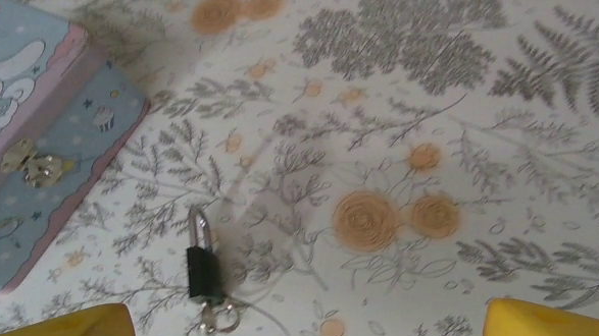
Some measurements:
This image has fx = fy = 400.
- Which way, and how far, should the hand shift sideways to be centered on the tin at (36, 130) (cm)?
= 15.7 left
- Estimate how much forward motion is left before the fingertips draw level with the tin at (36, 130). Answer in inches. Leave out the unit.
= 6.0
